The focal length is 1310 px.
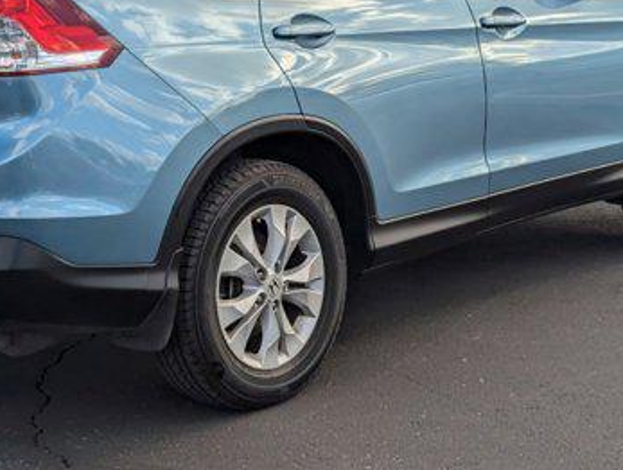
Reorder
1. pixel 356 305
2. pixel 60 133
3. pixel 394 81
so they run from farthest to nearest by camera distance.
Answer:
pixel 356 305 → pixel 394 81 → pixel 60 133

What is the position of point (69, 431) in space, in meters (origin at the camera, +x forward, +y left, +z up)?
(4.13, 0.77, -0.62)

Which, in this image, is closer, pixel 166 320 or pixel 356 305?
pixel 166 320

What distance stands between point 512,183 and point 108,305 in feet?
6.26

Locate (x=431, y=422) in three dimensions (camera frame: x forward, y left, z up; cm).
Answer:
(417, -37, -59)

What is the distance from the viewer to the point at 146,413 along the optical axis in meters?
4.26

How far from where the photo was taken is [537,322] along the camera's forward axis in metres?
5.15

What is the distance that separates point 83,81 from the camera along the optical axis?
356cm

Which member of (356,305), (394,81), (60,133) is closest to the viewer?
(60,133)

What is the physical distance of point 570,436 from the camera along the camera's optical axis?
4.04m

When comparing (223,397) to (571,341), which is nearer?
(223,397)

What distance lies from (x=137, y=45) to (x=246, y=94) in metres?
0.40

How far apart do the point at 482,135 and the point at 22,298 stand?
1947mm

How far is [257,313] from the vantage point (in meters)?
4.15

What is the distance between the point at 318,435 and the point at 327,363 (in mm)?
658

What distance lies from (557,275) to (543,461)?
6.60 ft

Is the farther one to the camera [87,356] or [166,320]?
[87,356]

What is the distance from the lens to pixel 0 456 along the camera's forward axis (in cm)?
395

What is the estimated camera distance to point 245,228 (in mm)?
4058

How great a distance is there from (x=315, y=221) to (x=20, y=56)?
1.19 m

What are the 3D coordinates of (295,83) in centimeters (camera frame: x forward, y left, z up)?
(407, 5, 47)

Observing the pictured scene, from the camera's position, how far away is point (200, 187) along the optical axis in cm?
382

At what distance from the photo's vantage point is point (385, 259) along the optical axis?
4.59 m
